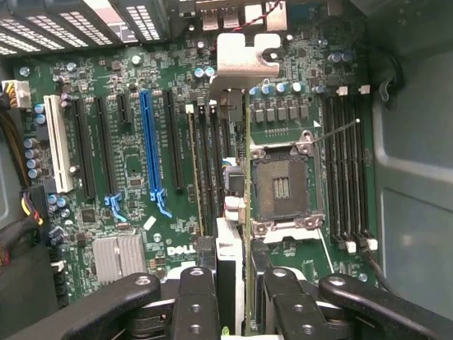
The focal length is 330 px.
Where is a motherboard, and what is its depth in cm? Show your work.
Position in the image: (133, 156)
Opposite edges: (27, 162), (372, 142)
Apparent size = √((372 - 27)² + (162 - 142)²) = 346 px
True size ≈ 31.9 cm
Depth = focal length × true size / apparent size = 330 × 31.9 / 346 = 30.4 cm
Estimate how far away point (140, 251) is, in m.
0.299
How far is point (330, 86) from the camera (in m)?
0.297
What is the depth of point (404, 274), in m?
0.280
